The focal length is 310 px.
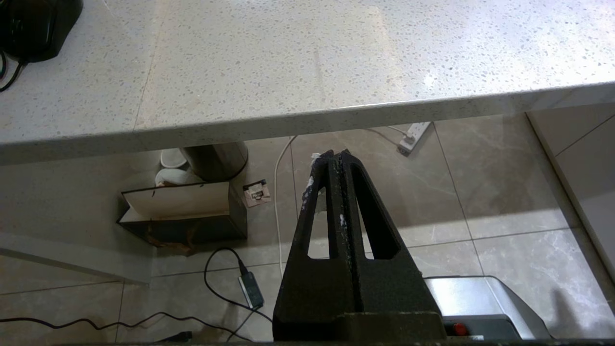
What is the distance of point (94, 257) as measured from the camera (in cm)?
80.6

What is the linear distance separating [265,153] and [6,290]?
1.030 m

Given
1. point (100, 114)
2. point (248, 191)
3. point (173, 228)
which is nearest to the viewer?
point (100, 114)

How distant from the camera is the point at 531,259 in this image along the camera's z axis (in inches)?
41.23

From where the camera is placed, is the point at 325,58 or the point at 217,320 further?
the point at 217,320

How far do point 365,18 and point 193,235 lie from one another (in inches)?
33.24

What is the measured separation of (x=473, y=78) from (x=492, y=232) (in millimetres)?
959

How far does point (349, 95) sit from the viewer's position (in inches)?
12.28

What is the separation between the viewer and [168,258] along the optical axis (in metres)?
1.077

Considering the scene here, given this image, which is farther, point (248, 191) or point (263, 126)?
point (248, 191)

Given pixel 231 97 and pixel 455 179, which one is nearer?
pixel 231 97

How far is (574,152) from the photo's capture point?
1.029m

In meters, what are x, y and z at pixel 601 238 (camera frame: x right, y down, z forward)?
(0.932, 0.192, 0.968)

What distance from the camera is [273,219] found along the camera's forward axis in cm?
113.5

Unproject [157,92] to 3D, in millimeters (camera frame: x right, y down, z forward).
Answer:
(-152, -86, 314)

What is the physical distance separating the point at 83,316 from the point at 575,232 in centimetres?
171.5

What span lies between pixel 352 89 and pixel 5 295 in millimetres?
1424

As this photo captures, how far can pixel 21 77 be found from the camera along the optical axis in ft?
1.074

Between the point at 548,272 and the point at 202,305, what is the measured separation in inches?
45.68

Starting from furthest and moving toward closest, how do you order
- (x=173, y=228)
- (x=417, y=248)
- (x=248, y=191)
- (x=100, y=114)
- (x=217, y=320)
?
(x=248, y=191) → (x=417, y=248) → (x=217, y=320) → (x=173, y=228) → (x=100, y=114)

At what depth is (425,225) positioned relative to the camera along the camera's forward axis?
1.112 meters

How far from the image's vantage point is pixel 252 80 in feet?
1.050

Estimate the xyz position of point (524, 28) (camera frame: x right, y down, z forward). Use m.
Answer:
(0.250, -0.171, 0.351)
